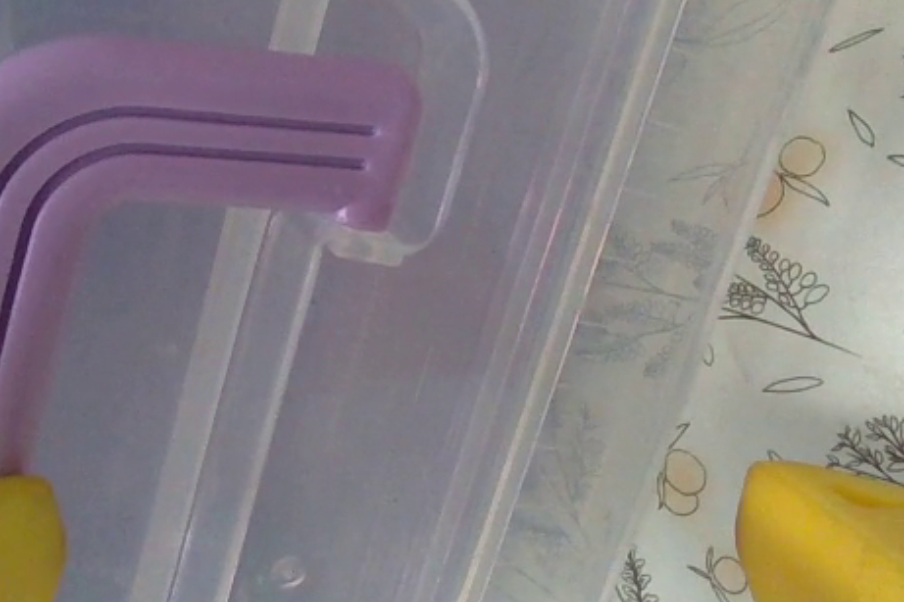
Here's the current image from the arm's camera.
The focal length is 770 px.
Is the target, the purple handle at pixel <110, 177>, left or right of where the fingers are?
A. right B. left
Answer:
B
